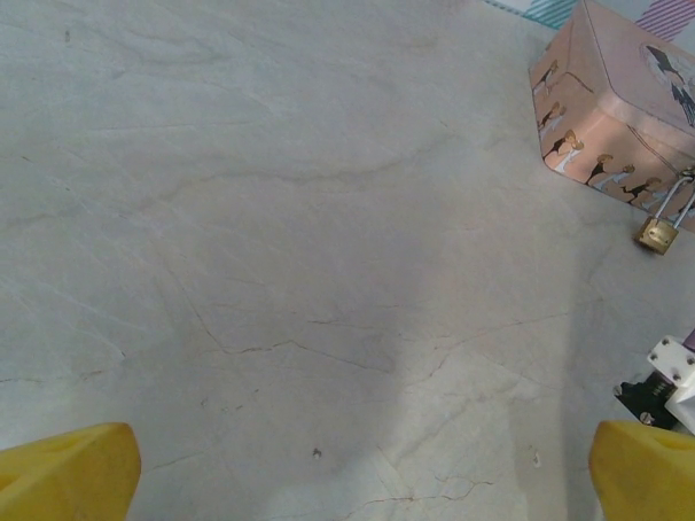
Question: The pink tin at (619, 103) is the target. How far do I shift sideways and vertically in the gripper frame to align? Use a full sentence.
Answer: It's 21.3 centimeters to the right and 3.9 centimeters up in the gripper's frame.

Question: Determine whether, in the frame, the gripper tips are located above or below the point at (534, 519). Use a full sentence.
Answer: In the frame, the gripper tips are above the point at (534, 519).

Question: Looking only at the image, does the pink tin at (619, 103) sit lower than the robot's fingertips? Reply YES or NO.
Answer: NO.

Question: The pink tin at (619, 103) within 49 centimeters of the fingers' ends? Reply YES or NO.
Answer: YES

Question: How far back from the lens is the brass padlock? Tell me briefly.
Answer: Close to 41.2 centimeters.

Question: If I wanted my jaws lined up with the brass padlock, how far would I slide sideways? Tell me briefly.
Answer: That's 27.5 centimeters to the right.

